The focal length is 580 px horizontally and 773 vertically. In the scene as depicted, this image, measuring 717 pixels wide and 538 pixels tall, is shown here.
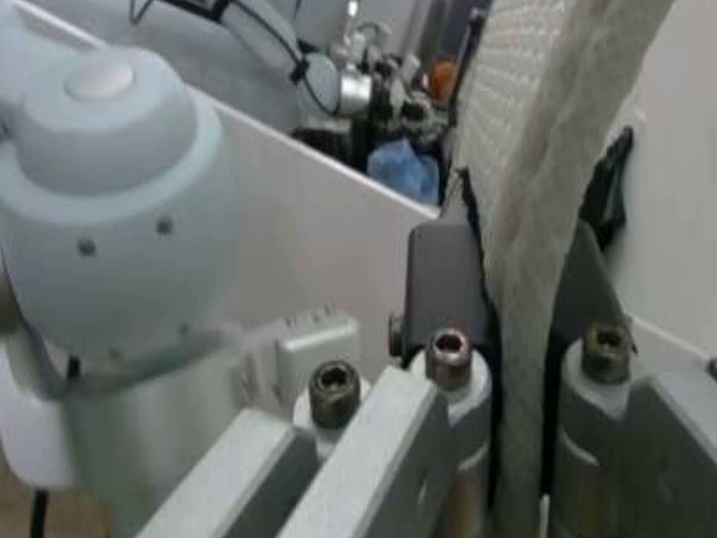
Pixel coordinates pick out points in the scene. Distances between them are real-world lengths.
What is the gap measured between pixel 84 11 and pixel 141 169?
1.156 m

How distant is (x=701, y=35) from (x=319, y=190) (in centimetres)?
90.0

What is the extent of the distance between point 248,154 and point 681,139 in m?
0.878

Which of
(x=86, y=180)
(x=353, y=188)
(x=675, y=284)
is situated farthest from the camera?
(x=675, y=284)

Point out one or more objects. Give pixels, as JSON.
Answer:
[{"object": "white slipper", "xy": [543, 82]}]

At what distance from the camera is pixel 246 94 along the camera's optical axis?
123.3cm

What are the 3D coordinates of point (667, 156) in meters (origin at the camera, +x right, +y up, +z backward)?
(0.655, 0.177, -1.128)

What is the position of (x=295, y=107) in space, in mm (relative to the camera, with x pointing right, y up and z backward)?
(-129, 259, -1233)

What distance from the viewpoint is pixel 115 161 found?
9.23 inches

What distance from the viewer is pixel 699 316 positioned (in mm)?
924

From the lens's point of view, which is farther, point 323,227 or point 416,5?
point 416,5

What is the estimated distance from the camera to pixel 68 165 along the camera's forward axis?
0.232 meters

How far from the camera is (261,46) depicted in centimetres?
114.0

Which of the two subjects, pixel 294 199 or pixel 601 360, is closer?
pixel 601 360

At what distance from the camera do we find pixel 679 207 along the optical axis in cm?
104.8

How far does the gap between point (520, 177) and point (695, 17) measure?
1.348 meters

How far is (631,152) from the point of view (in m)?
1.272

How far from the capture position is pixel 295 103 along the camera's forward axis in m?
1.229
